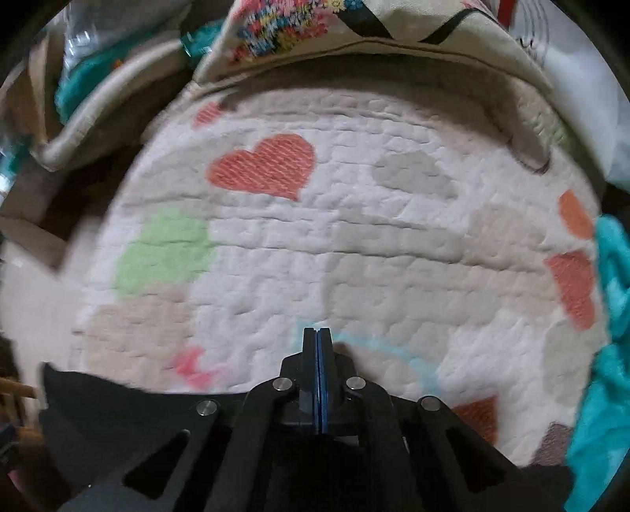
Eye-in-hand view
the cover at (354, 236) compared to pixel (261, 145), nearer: The cover at (354, 236).
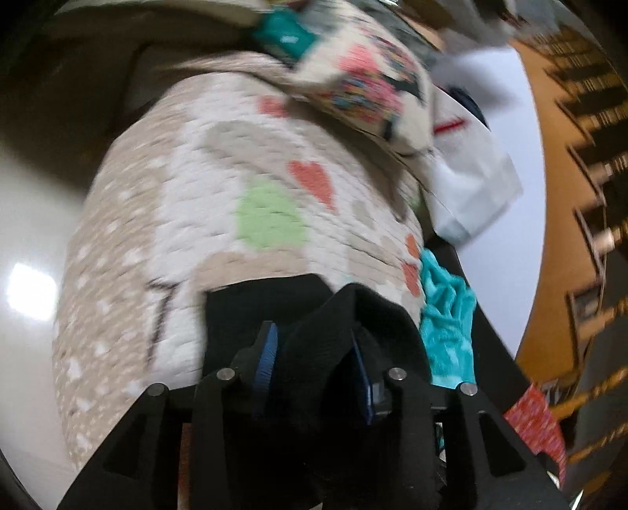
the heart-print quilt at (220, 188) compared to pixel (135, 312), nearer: Pixel (135, 312).
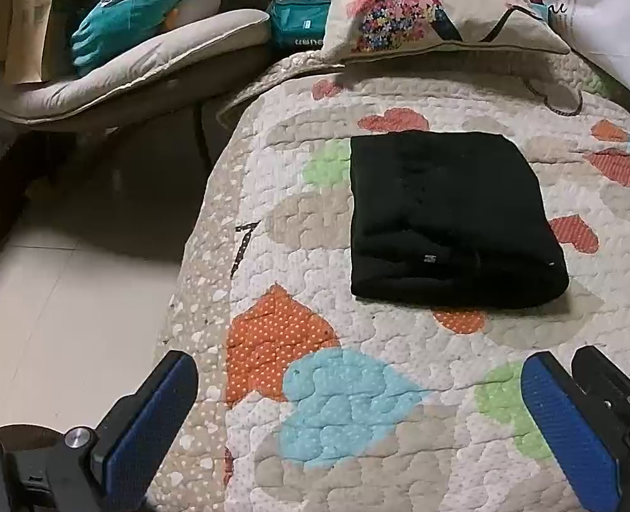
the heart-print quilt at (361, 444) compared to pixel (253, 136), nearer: The heart-print quilt at (361, 444).
